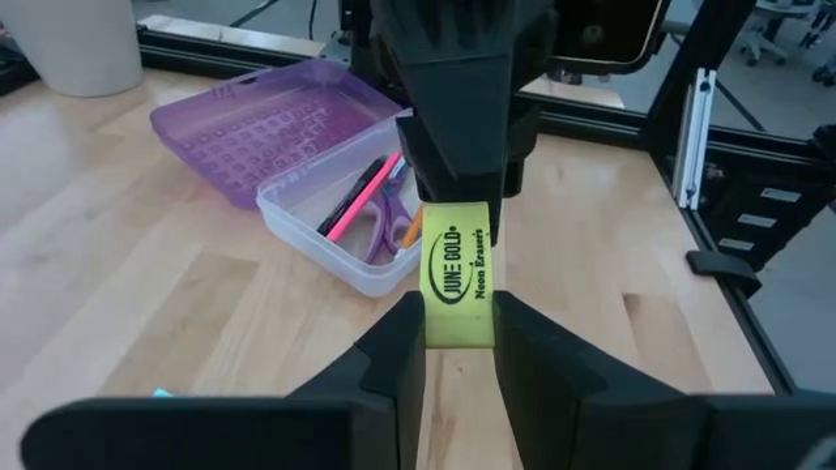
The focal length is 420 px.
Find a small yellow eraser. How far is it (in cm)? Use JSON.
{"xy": [457, 272], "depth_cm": 11.3}
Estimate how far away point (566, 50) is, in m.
0.181
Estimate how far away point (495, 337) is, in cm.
9.9
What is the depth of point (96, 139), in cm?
40.9
